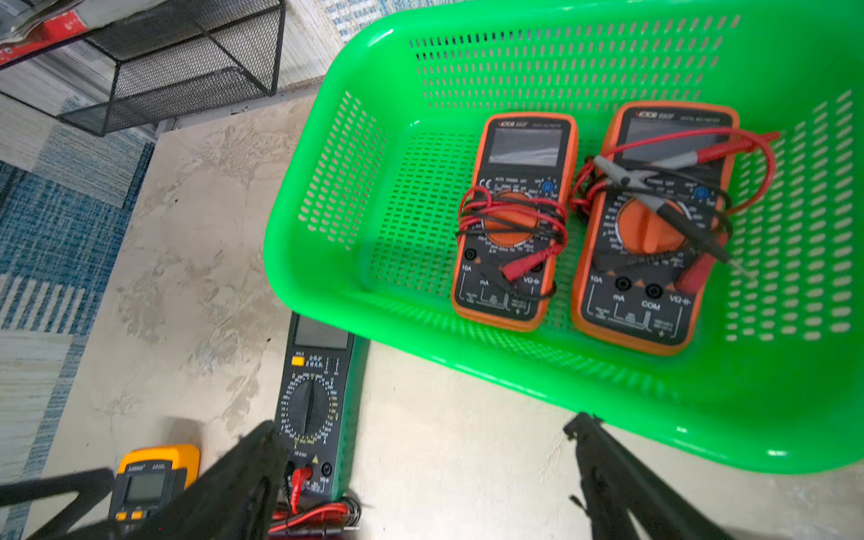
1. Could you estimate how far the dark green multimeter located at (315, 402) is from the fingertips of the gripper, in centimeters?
22.7
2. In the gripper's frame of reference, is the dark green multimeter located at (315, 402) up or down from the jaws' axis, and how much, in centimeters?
down 14.4
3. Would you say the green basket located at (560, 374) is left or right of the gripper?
right
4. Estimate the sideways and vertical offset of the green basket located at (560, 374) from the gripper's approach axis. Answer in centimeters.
right 7.4 / down 3.7
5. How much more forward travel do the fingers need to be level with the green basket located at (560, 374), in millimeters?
65
